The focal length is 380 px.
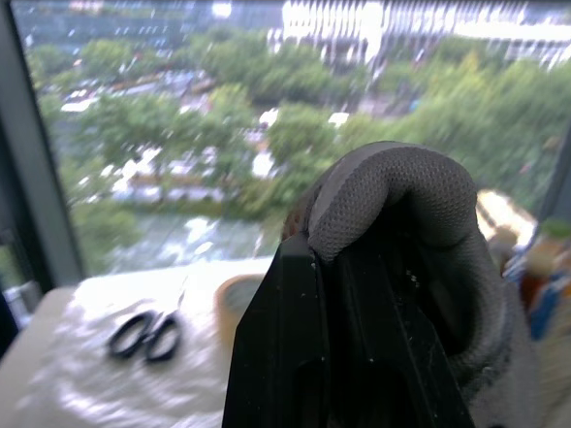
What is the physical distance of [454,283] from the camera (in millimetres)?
89

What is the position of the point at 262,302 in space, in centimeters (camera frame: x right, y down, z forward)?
(-0.4, 1.7, 7.4)

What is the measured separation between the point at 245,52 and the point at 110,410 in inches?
22.01

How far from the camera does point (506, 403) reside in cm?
7.7

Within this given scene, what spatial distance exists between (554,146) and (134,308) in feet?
3.07

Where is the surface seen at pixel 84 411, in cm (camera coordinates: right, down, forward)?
(-22.1, 21.8, 41.7)

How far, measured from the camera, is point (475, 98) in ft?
2.59

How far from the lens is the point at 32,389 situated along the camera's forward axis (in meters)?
0.44

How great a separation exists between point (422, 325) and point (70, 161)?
0.73 m

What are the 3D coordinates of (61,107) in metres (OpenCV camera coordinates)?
(-0.364, -0.173, 0.617)

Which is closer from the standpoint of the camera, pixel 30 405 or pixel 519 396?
pixel 519 396

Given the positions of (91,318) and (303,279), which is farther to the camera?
(91,318)

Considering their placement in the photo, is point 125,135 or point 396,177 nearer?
point 396,177

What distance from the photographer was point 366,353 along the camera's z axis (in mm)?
60

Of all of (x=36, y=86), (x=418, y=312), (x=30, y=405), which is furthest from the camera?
(x=36, y=86)

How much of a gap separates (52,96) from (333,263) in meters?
0.68

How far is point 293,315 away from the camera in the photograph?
0.07 metres

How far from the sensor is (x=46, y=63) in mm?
578

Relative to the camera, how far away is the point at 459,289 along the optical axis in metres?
0.09

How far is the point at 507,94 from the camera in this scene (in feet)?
2.61

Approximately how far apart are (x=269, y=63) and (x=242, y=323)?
663 mm

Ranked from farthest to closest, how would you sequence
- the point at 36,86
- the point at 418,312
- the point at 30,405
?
1. the point at 36,86
2. the point at 30,405
3. the point at 418,312

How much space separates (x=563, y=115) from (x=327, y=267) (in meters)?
0.99
